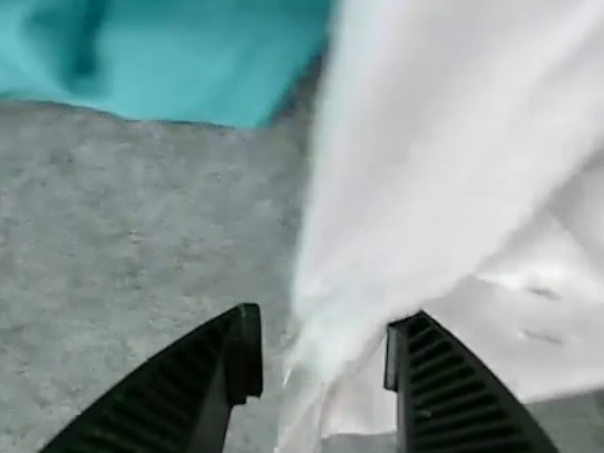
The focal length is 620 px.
> Could you estimate how far pixel column 163, row 33 is from the camera (mm)? No need to be exact.
134 millimetres
> Give me the range from the camera to pixel column 208, row 444. Use mm. No need to be exact.
103 millimetres
> Camera-wise, pixel column 231, row 319 or pixel column 79, row 375, which is closer?
Pixel column 231, row 319
> depth of pixel column 97, row 319
Use mm. No need to be exact.
180 millimetres
> What is the distance between pixel column 97, row 319 and pixel column 45, row 229, measured point to point (mm)? No need to be exact.
30 millimetres
> What's the depth of pixel column 45, row 229 in this frame (mm)? No need to be exact.
172 millimetres
> What's the z-distance of pixel column 86, row 295 from the camera (mm)? No need to be exact.
178 millimetres
